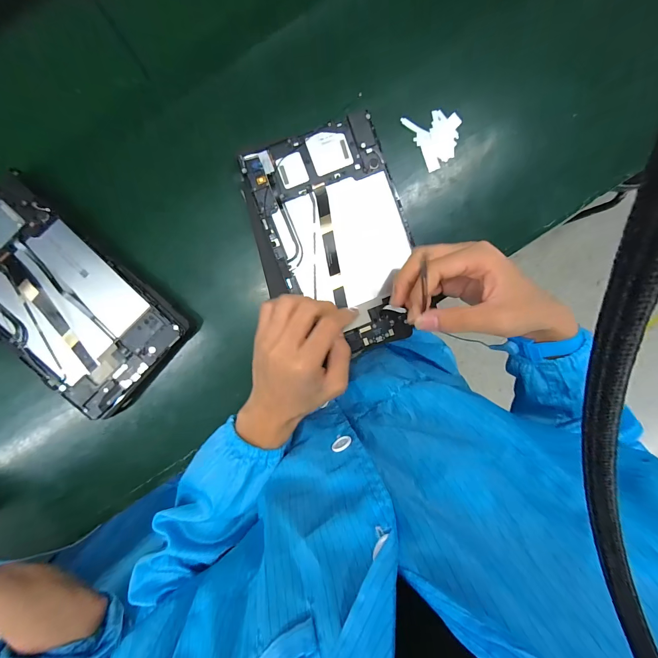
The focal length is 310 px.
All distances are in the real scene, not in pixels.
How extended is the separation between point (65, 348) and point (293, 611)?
1.155ft

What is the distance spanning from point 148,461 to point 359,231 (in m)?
0.385

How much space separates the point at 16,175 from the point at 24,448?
328 mm

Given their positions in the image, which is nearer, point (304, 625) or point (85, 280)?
point (304, 625)

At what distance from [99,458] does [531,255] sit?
1347 mm

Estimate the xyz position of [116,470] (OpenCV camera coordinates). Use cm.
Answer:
(-26.8, 17.8, 39.3)

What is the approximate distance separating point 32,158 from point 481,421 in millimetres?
503

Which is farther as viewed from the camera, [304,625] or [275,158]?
[275,158]

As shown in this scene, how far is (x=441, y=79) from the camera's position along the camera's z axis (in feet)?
1.173

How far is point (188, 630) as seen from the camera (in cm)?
21.8

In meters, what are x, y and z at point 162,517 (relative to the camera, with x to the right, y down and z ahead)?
(-0.173, 0.197, 0.325)

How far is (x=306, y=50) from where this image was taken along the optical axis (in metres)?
0.360

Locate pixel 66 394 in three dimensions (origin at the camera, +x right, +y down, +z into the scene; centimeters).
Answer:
(-29.6, 7.4, 35.3)

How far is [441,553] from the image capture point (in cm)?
17.7

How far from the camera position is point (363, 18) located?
0.344 m

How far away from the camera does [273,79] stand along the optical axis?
0.366 meters

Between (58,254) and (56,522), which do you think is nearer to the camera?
(58,254)

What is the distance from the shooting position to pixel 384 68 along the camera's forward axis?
1.163 ft

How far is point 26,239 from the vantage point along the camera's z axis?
0.330 meters

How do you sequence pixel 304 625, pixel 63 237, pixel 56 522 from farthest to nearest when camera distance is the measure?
1. pixel 56 522
2. pixel 63 237
3. pixel 304 625

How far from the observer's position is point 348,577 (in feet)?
0.605

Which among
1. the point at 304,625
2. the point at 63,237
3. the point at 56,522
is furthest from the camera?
the point at 56,522

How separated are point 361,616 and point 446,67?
50.0cm
